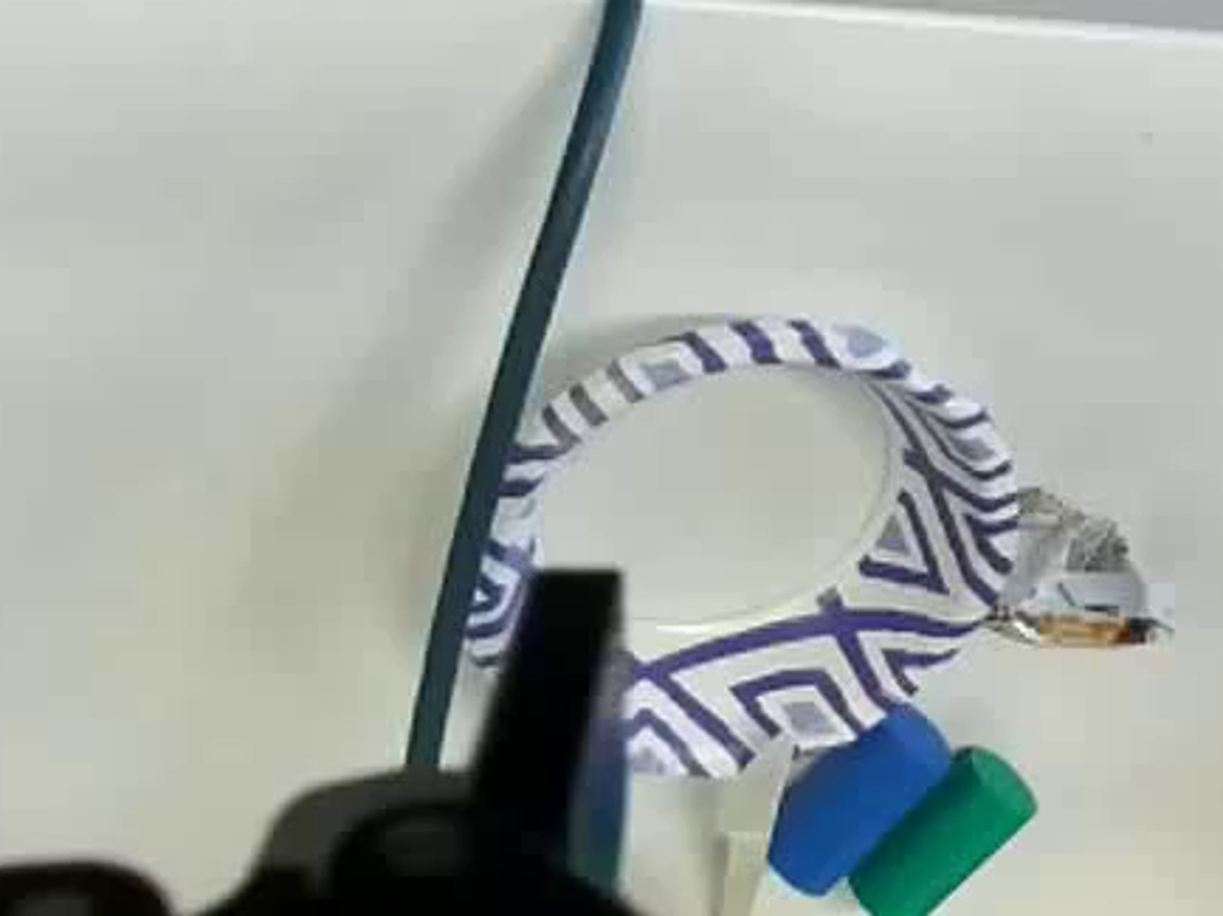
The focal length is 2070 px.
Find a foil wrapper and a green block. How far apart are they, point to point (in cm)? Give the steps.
Foil wrapper: at (1080, 576), depth ≈ 59.7 cm
Green block: at (939, 838), depth ≈ 65.3 cm
Difference across the image ≈ 9.4 cm
Depth difference = 65.3 − 59.7 = 5.6 cm
Total distance = √(difference across the image² + depth difference²) = √(9.4² + 5.6²) = 10.9 cm
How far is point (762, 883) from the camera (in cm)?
66.0
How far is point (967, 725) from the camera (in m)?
0.655
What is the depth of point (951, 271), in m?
0.547
